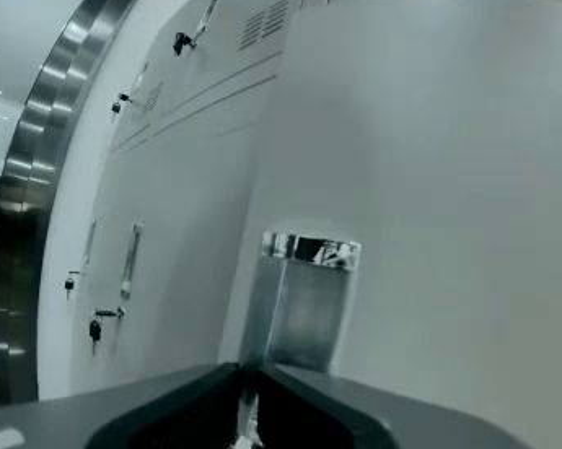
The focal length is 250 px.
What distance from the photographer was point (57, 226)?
461 mm

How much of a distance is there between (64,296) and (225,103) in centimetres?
62.5

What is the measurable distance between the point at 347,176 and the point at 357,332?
8.5 cm

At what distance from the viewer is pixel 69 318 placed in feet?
1.554

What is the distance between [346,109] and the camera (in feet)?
0.495

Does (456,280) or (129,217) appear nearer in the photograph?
(456,280)

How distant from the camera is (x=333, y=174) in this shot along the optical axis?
5.76 inches

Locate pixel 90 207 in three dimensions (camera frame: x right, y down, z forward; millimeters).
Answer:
(-483, -51, 519)

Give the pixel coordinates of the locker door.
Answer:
[510,200]

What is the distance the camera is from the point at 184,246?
22.4 cm

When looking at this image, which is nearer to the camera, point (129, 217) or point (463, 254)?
point (463, 254)

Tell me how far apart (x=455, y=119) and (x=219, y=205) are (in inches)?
6.90

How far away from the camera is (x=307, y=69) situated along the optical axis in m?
0.179

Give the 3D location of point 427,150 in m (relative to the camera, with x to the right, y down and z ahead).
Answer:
(0.075, -0.038, 0.116)

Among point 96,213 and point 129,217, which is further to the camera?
point 96,213

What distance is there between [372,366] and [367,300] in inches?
1.31

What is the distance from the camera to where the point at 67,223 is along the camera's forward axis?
48.0 cm

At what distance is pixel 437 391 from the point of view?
8.7 cm
